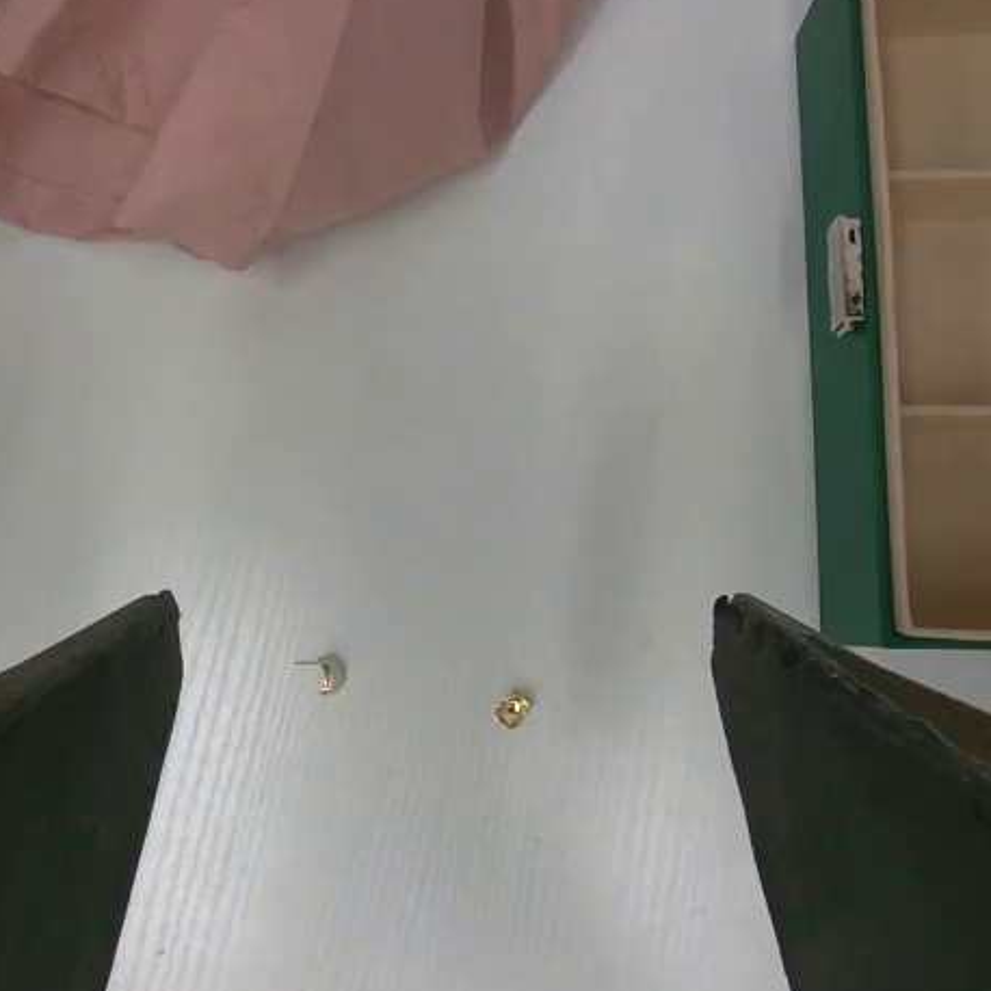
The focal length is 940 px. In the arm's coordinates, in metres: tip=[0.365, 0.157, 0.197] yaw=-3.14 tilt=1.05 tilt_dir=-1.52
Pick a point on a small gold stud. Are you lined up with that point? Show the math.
Small gold stud: at (516, 704)
Spot straight below the gripper: (486, 637)
Error right in the picture ≈ 0.010 m
Error up in the picture ≈ -0.023 m
Picture right, in the arm's axes = (cos(yaw), sin(yaw)) = (cos(-3.14), sin(-3.14)) = (-1.000, -0.002)
Picture up, in the arm's axes = (-sin(yaw), cos(yaw)) = (0.002, -1.000)
Move = error right × picture right + error up × picture up = 0.010 × (-1.000, -0.002) + (-0.023) × (0.002, -1.000) = (-0.010, 0.023) m
New position = tip + move = (0.365, 0.157) + (-0.010, 0.023) = (0.355, 0.180) m
Distance to move = √((-0.010)² + 0.023²) = 0.025 m
Lined up (within 0.02 m)? 0.025 ≥ 0.02, so no
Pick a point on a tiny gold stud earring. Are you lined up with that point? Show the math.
Tiny gold stud earring: at (325, 661)
Spot straight below the gripper: (486, 637)
Error right in the picture ≈ -0.057 m
Error up in the picture ≈ -0.008 m
Picture right, in the arm's axes = (cos(yaw), sin(yaw)) = (cos(-3.14), sin(-3.14)) = (-1.000, -0.002)
Picture up, in the arm's axes = (-sin(yaw), cos(yaw)) = (0.002, -1.000)
Move = error right × picture right + error up × picture up = -0.057 × (-1.000, -0.002) + (-0.008) × (0.002, -1.000) = (0.057, 0.008) m
New position = tip + move = (0.365, 0.157) + (0.057, 0.008) = (0.422, 0.165) m
Distance to move = √(0.057² + 0.008²) = 0.058 m
Lined up (within 0.02 m)? 0.058 ≥ 0.02, so no
